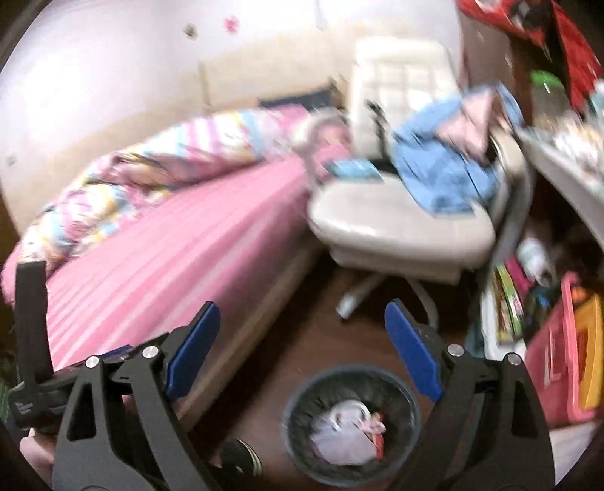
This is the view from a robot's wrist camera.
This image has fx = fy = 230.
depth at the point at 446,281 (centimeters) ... 52
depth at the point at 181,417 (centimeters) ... 40
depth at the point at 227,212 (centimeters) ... 65
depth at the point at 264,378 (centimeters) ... 71
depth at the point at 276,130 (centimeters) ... 102
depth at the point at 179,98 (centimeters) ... 186
